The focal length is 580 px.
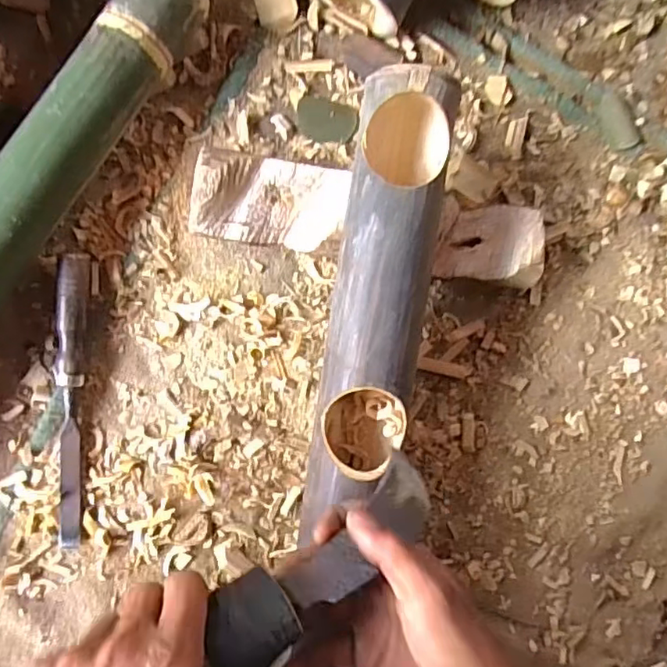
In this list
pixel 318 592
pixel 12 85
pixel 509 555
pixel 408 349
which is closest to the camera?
pixel 318 592

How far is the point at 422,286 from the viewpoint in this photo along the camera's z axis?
0.439m

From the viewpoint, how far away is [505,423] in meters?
0.551

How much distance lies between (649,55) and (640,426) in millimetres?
365

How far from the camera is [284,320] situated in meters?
0.519

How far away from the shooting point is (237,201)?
0.480 metres

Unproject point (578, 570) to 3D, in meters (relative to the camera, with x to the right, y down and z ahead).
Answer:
(0.233, 0.226, 0.556)

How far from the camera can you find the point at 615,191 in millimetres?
561

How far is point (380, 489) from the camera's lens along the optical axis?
1.302 ft

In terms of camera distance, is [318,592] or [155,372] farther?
[155,372]

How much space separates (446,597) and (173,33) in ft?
1.477

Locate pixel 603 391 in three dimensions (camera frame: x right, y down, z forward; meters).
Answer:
(0.260, 0.056, 0.562)

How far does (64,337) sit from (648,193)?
1.799 ft

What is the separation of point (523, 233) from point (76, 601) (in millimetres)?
494

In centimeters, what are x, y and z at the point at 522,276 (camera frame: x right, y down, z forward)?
(16.4, -4.9, 50.7)

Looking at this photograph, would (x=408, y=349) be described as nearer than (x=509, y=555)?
Yes

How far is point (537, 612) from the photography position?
1.811ft

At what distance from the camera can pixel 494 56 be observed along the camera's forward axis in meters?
0.546

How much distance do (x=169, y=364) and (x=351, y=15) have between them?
1.145 ft

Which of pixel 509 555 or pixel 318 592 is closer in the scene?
pixel 318 592

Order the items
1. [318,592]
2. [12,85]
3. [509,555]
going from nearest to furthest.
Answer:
1. [318,592]
2. [12,85]
3. [509,555]

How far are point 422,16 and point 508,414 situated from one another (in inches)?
14.80

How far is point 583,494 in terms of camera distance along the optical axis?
0.559 meters
